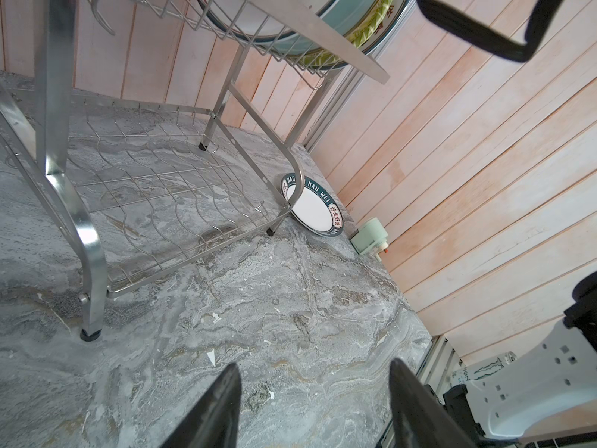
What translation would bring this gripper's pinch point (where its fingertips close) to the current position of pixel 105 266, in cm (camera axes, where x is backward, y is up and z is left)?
(-11.5, 2.2, 15.7)

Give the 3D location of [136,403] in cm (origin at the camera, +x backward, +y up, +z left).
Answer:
(-26.1, -17.0, 16.3)

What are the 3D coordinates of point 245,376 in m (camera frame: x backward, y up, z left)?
(-0.333, -0.189, 0.069)

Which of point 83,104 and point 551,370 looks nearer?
point 551,370

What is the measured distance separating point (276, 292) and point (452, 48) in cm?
72.3

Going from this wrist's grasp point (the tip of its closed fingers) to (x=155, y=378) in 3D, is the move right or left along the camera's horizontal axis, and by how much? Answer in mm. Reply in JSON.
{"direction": "left", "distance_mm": 161}

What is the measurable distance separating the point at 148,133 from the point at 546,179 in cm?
85.0

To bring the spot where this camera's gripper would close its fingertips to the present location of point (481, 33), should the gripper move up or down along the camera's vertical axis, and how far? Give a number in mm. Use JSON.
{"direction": "up", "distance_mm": 127}

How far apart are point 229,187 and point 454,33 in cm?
48.0

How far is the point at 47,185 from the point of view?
19.6 centimetres

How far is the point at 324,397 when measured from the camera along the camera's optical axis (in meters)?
0.374

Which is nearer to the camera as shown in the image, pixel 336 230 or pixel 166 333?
pixel 166 333

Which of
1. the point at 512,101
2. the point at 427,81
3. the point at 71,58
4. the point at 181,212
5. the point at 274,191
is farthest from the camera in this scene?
the point at 427,81

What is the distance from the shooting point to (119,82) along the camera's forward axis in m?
0.516

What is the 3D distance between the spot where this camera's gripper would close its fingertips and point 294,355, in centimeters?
32.8

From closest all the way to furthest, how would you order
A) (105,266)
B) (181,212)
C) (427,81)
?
(105,266)
(181,212)
(427,81)

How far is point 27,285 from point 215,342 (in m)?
0.199

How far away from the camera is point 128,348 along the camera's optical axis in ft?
0.935

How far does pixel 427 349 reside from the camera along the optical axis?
60.2 cm

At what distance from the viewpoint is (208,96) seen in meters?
0.629

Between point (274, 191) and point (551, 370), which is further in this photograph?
point (274, 191)

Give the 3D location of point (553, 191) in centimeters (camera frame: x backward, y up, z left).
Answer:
(-53.2, 6.9, -58.0)

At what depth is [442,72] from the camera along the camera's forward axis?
657mm

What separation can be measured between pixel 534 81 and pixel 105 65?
883 mm

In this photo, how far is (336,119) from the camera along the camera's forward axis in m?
0.872

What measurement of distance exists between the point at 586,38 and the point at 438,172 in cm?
35.7

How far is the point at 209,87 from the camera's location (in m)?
0.615
